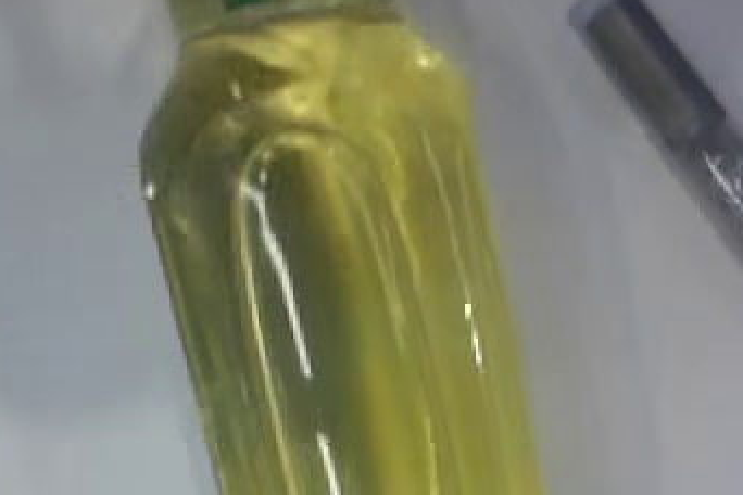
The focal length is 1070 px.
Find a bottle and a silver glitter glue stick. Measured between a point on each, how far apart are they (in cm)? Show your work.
Bottle: at (316, 196), depth: about 17.7 cm
Silver glitter glue stick: at (718, 163), depth: about 22.2 cm
Offset in the image plane: about 8.0 cm
Depth offset = 22.2 - 17.7 = 4.5 cm
Total distance = sqrt(offset in the image plane^2 + depth offset^2) = sqrt(8.0^2 + 4.5^2) = 9.2 cm
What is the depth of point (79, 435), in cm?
24.1
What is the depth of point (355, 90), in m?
0.177
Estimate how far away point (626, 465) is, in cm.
24.2
